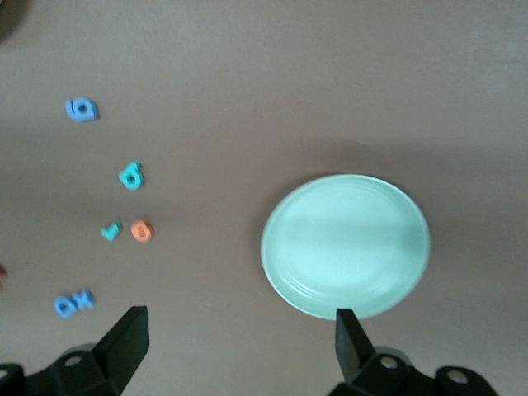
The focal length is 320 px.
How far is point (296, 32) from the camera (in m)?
0.332
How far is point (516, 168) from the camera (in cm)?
36.1
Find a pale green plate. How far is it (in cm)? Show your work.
Pixel: (345, 245)
Edges: (261, 247), (429, 247)
Size in pixels = 429 - 261 = 168 px
Actual size ~ 19.9 cm
Distance = focal length * actual size / size in pixels = 320 * 19.9 / 168 = 37.9 cm
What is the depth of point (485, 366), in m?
0.458
